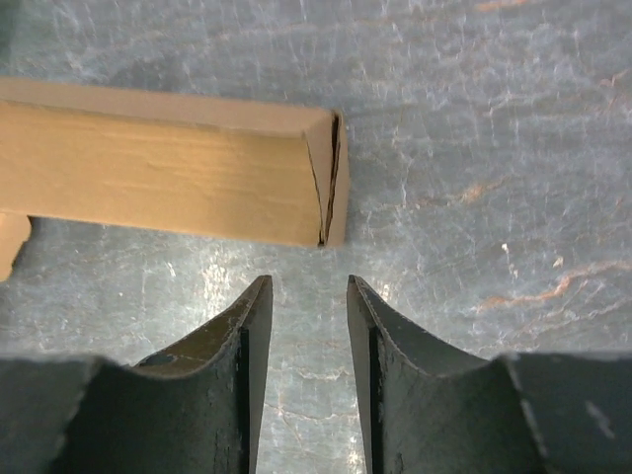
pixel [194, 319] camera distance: 369 millimetres
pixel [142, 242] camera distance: 373 millimetres
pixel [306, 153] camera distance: 137 millimetres
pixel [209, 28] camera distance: 367 millimetres
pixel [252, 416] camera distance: 103 millimetres
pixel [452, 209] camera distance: 347 millimetres
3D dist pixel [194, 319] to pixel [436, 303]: 228 millimetres
